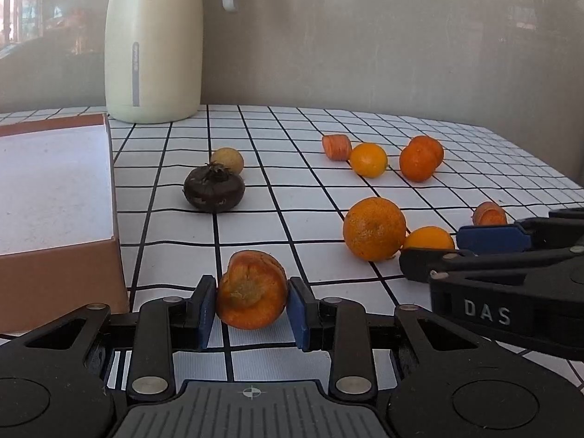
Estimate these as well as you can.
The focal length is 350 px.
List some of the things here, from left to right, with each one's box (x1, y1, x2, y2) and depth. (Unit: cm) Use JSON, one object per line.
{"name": "dark brown chestnut", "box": [183, 163, 245, 213], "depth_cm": 24.1}
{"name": "small tan round nut", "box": [211, 147, 244, 175], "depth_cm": 29.2}
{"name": "orange fruit", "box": [343, 197, 407, 261], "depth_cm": 19.5}
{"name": "orange fruit", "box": [349, 143, 388, 178], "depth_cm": 31.4}
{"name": "orange fruit", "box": [399, 143, 437, 182], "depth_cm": 31.4}
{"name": "orange fruit", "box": [403, 226, 455, 250], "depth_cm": 18.9}
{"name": "orange fruit", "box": [409, 135, 444, 168], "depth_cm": 34.2}
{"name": "orange fruit", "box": [472, 201, 507, 226], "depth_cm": 23.0}

